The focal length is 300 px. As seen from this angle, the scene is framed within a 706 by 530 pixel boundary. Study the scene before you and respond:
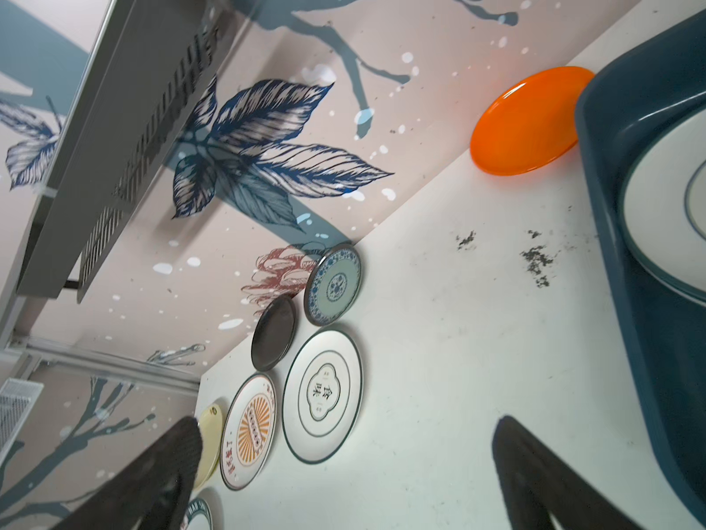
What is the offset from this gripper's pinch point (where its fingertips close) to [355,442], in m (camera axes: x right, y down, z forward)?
(0.006, 0.169, 0.300)

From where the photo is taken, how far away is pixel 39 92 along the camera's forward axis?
0.36 meters

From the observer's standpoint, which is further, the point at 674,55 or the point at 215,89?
the point at 215,89

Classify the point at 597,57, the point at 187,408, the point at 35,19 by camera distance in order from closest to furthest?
the point at 35,19
the point at 597,57
the point at 187,408

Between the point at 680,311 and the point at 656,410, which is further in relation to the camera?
the point at 680,311

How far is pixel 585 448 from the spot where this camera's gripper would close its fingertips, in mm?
257

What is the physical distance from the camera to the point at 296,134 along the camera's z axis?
43.7 cm

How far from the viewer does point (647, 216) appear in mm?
245

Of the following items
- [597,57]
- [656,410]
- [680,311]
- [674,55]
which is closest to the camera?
[656,410]

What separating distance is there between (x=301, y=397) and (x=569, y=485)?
480 millimetres

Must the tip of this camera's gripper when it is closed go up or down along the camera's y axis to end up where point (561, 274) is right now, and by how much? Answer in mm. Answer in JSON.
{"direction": "up", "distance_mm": 41}

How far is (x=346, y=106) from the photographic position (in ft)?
1.38

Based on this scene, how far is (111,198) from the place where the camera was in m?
0.28

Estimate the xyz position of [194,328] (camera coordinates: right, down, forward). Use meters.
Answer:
(-0.381, 0.142, 0.710)

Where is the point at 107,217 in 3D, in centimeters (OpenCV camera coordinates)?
(-27.4, -4.9, 32.6)

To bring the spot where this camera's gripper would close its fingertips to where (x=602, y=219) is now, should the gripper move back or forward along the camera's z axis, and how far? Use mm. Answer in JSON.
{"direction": "forward", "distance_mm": 135}

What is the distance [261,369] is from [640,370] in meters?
0.56

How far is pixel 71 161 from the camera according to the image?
0.803ft

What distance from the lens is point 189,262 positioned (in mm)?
574

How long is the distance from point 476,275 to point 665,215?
0.17 meters

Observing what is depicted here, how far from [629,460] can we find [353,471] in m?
0.28

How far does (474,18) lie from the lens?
0.37 m

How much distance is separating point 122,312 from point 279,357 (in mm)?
372

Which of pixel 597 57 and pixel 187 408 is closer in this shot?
pixel 597 57

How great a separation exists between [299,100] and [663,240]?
40.8 cm

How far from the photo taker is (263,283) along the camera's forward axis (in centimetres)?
63.7

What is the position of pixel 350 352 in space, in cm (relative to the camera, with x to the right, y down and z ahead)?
(-0.5, 12.5, 46.1)
